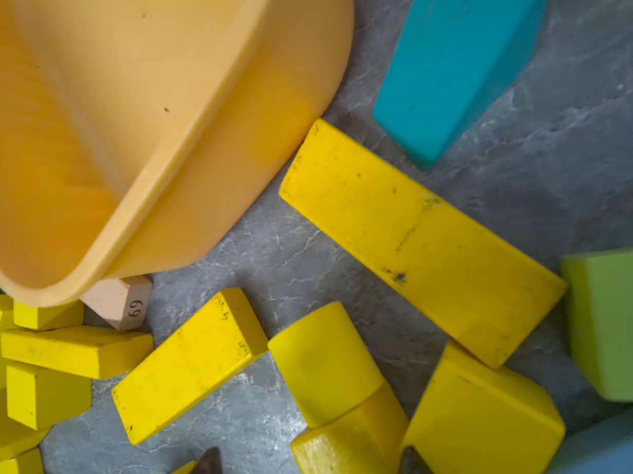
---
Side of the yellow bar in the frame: left.
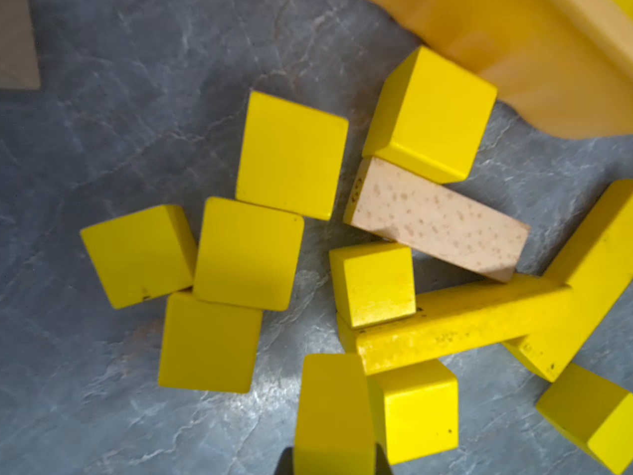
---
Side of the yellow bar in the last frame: right.
